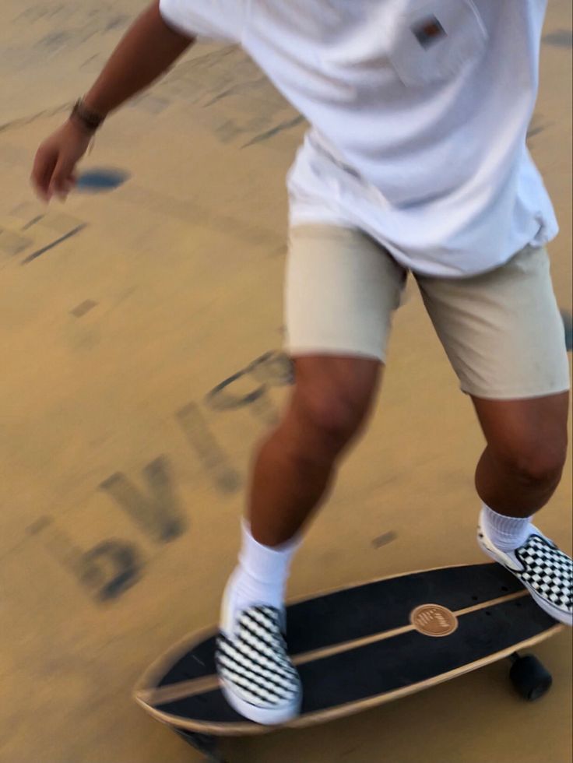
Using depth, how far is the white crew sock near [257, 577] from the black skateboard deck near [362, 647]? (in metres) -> ~0.18 meters
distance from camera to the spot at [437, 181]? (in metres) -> ~1.42 meters
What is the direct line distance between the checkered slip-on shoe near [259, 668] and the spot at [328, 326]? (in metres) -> ~0.45 meters
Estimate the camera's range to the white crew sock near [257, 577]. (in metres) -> ~1.58 meters
